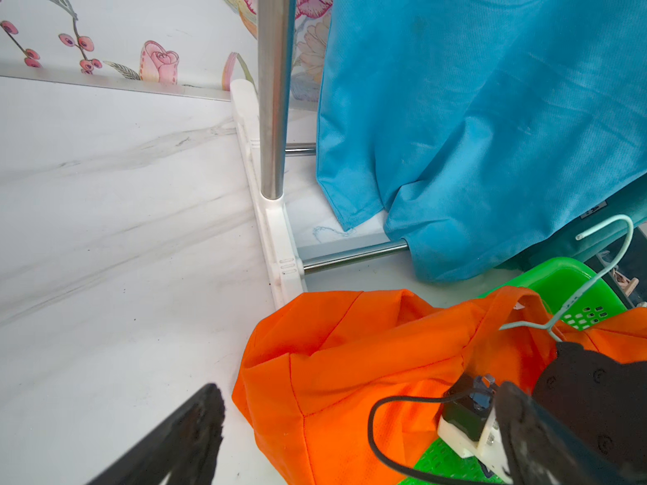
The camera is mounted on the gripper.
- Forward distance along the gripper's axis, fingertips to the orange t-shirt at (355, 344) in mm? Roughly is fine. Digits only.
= 74
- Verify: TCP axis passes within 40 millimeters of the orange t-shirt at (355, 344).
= No
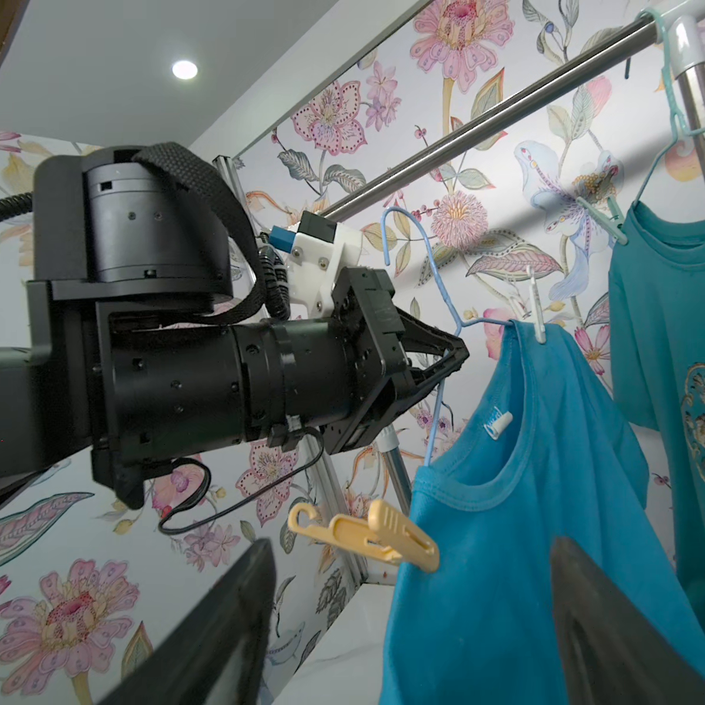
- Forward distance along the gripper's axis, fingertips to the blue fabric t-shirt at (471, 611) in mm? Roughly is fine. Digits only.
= 61
